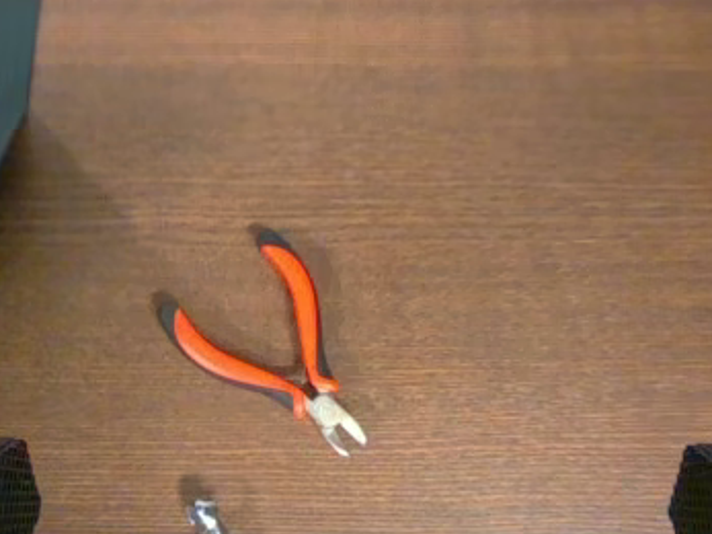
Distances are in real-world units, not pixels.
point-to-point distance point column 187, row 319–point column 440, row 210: 13.7 centimetres
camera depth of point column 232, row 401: 30.9 centimetres
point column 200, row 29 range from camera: 36.8 centimetres
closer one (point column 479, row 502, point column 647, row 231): Point column 479, row 502
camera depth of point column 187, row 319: 30.8 centimetres
